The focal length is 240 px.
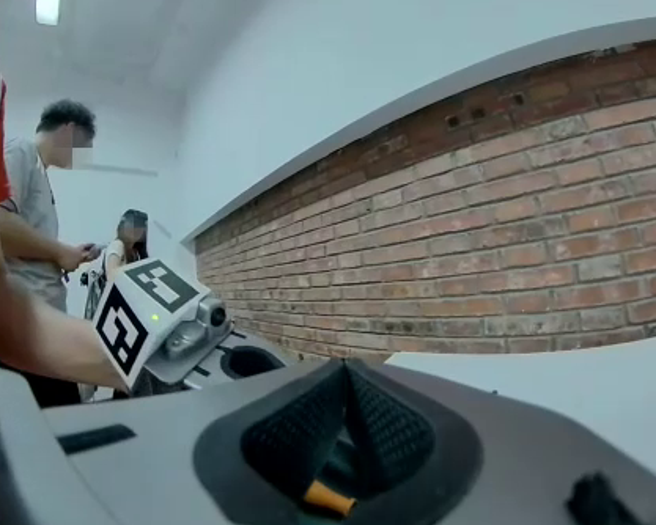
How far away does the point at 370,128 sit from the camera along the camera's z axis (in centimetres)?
70.0

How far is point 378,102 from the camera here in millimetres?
599

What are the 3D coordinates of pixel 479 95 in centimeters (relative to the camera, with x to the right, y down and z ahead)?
(42.7, -47.3, 50.4)

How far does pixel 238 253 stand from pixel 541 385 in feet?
5.161

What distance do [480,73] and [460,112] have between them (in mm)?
133

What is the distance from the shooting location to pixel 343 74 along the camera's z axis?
67.7cm

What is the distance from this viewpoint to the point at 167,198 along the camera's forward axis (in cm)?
208.0

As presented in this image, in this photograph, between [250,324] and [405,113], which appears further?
[250,324]

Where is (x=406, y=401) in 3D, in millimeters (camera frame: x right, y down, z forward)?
(25, 46, 70)

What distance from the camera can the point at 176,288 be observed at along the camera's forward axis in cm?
19.4

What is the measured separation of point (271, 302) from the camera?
4.160ft

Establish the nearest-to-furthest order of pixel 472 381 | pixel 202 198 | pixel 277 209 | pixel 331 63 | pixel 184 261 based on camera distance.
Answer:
pixel 472 381 → pixel 331 63 → pixel 277 209 → pixel 202 198 → pixel 184 261

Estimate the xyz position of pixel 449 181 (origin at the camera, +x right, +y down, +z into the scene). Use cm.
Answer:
(34.5, -22.9, 60.3)

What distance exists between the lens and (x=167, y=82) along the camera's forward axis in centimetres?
199.3

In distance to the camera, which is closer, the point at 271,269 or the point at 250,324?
the point at 271,269

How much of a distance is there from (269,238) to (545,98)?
1.258m

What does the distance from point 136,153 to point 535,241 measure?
299.8 cm

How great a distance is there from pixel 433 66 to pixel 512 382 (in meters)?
0.764

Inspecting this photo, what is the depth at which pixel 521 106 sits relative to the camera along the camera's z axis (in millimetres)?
433

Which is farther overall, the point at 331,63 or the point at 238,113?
the point at 238,113

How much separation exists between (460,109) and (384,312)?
68.6 centimetres

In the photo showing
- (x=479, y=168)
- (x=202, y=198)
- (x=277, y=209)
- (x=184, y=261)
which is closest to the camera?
(x=479, y=168)

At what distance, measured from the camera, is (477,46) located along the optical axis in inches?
15.07
